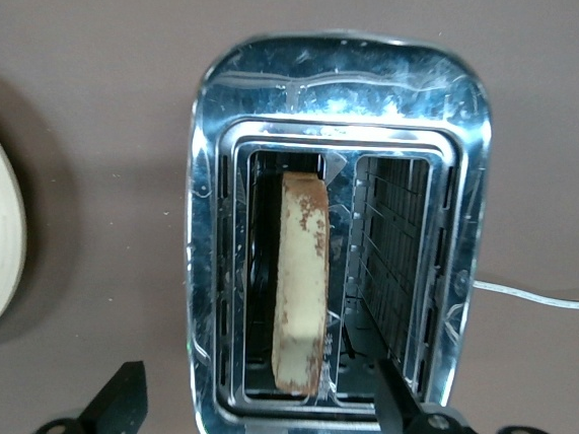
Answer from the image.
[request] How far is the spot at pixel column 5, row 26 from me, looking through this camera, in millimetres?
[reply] Somewhere near 342 mm.
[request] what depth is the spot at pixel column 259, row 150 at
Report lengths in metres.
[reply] About 0.195 m.
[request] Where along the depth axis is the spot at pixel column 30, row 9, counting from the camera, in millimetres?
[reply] Roughly 340 mm.
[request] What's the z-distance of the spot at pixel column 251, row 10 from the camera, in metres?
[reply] I'd say 0.342 m.
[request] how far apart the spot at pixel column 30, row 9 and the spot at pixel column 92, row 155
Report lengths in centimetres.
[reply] Roughly 13.2 cm.
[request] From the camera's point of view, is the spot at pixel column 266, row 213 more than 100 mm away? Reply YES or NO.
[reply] YES.
